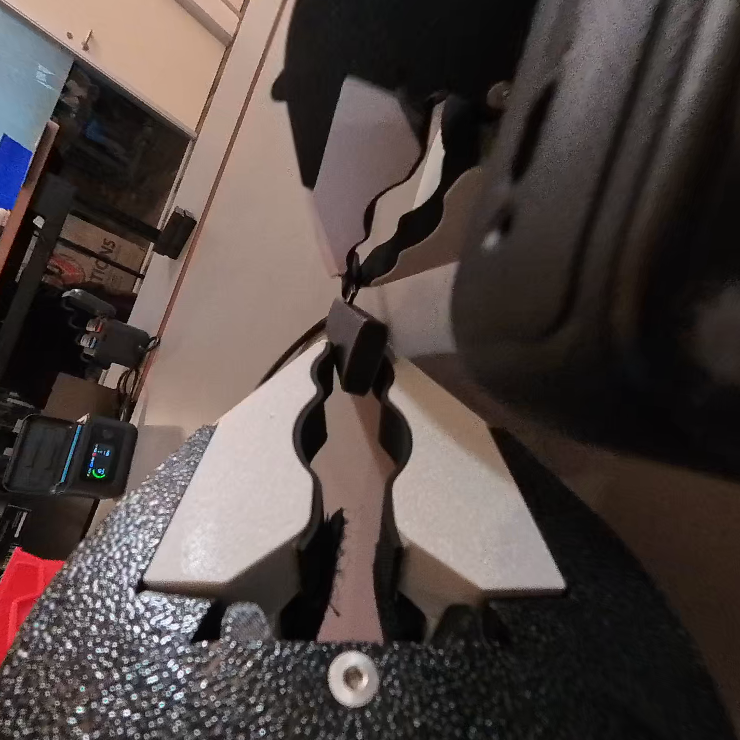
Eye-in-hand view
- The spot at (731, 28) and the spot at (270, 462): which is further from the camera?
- The spot at (270, 462).
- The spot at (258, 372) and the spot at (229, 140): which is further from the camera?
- The spot at (229, 140).
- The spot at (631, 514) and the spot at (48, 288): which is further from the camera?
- The spot at (48, 288).
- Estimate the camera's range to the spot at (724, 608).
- 4.0 inches.
